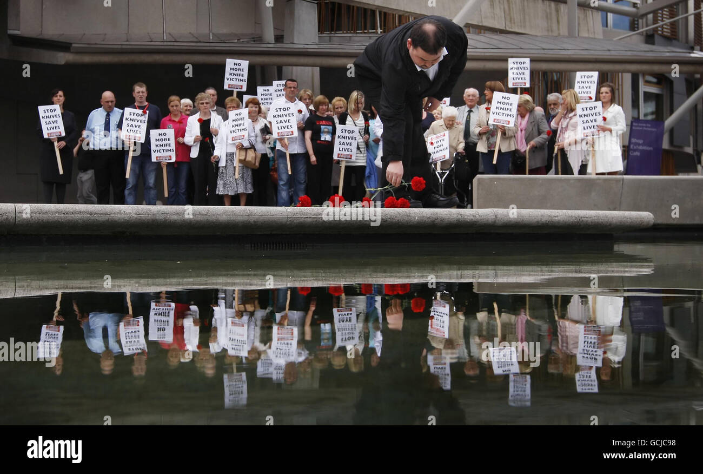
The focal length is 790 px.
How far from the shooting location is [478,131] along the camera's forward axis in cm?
1120

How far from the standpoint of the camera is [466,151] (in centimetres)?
1158

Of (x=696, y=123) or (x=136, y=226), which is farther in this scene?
(x=696, y=123)

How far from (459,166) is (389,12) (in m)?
10.1

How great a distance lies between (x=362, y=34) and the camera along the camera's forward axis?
19078 millimetres

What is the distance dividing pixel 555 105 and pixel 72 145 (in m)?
7.25

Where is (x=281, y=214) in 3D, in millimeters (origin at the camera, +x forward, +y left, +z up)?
(7258, 641, 211)

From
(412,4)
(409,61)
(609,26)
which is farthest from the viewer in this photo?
(609,26)

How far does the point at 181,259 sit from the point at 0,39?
11.3m

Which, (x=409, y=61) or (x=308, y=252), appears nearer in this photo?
(x=409, y=61)

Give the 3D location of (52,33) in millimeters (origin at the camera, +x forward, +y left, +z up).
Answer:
(16391, 6181, 4201)

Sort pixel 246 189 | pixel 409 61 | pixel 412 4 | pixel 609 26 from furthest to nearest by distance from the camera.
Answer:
pixel 609 26 > pixel 412 4 > pixel 246 189 > pixel 409 61

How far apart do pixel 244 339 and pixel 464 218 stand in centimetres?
465

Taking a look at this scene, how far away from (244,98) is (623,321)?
8523mm

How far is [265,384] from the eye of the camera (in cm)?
265

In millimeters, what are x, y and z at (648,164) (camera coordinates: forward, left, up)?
(14719, -5520, 1351)

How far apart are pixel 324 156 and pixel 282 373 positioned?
27.7ft

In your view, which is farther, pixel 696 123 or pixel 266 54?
pixel 696 123

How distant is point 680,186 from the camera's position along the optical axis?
10.3 meters

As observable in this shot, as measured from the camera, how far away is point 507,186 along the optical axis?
948cm

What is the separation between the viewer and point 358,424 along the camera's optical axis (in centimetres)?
227

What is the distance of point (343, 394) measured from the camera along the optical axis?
101 inches

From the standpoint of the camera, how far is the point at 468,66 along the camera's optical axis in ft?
52.0
